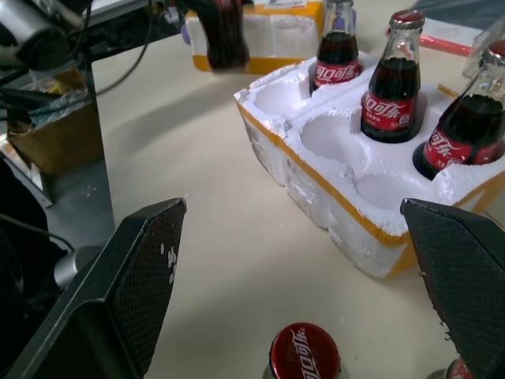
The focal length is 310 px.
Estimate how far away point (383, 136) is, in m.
0.306
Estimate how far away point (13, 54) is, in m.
0.371
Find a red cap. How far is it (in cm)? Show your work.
Pixel: (304, 351)
Edge pixels: (270, 350), (338, 350)
Span in the image = 338 - 270 = 68 px
Physical span: about 2.9 cm
Distance = focal length * physical span / span in the image = 310 * 2.9 / 68 = 13.2 cm
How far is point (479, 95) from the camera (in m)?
0.224
